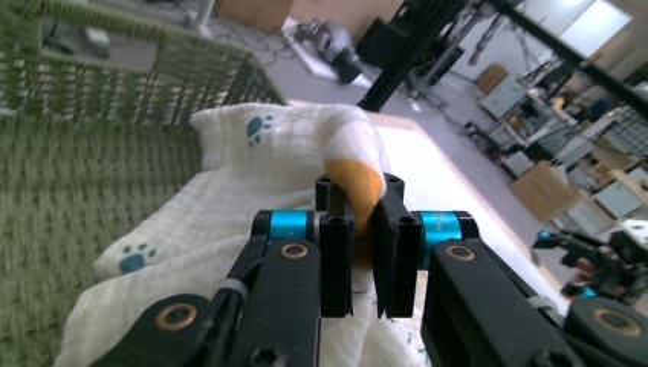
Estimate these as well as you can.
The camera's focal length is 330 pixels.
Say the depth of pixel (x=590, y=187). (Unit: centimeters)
Around 364 cm.
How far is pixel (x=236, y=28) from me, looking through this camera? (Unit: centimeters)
Around 228 cm.
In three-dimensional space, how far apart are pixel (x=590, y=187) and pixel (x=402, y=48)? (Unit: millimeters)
Around 3403 mm.
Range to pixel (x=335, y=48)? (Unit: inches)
Around 103 in.
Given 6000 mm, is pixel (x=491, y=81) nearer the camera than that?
Yes.
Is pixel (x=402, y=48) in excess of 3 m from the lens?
No.
